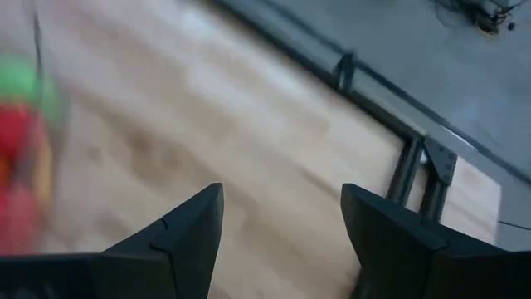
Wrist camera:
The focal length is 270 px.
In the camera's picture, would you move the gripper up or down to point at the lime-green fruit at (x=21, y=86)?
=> up
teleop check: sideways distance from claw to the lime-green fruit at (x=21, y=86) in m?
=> left by 0.276 m
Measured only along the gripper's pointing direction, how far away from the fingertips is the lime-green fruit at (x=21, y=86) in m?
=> about 0.199 m
